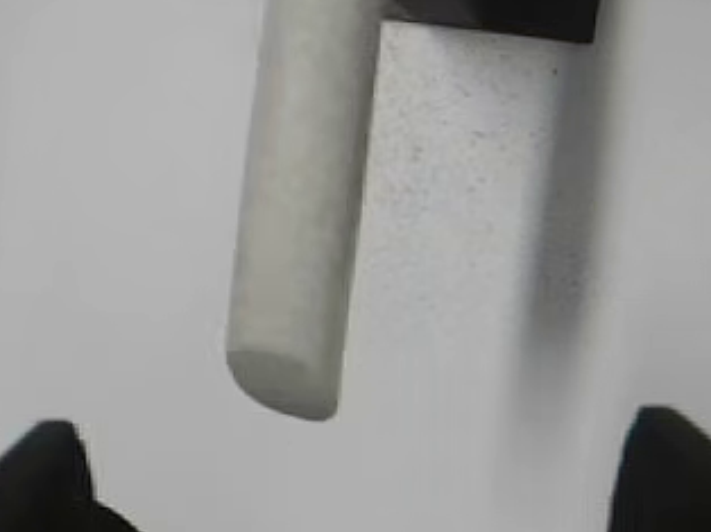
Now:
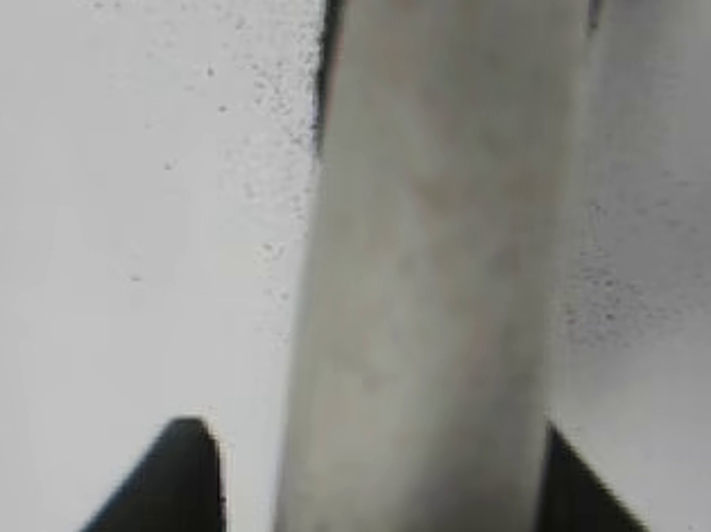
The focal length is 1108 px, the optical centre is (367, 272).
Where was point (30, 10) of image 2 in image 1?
[207, 64]
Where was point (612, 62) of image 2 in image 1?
[566, 95]
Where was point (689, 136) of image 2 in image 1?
[620, 146]
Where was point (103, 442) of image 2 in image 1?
[215, 375]
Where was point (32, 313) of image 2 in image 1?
[180, 272]
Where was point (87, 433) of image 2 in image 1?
[205, 368]
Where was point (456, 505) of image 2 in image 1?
moved
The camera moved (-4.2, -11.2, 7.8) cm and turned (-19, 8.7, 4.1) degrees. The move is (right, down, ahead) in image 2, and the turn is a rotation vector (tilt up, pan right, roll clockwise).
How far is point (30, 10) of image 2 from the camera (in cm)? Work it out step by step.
In image 1: (207, 64)
Lens distortion: small
Without the rotation = (207, 64) rotated by (19, -8.7, -4.1) degrees = (-37, -354)
Shift in y = -354 - 10 = -364 px
Pixels from centre = -354 - 272 = -626 px
Depth = (focal length · move down - pixels from centre · move ahead) / shift = (1108 · (-11.2) - (-626) · 7.8) / (-364) = (-12409.6 - (-4882.8)) / (-364) = -7526.8 / (-364) = 20.7 cm
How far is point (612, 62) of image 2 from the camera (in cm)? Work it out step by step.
In image 1: (566, 95)
Lens distortion: small
Without the rotation = (566, 95) rotated by (19, -8.7, -4.1) degrees = (379, -323)
Shift in y = -323 - 62 = -385 px
Pixels from centre = -323 - 272 = -595 px
Depth = (focal length · move down - pixels from centre · move ahead) / shift = (1108 · (-11.2) - (-595) · 7.8) / (-385) = (-12409.6 - (-4641)) / (-385) = -7768.6 / (-385) = 20.2 cm
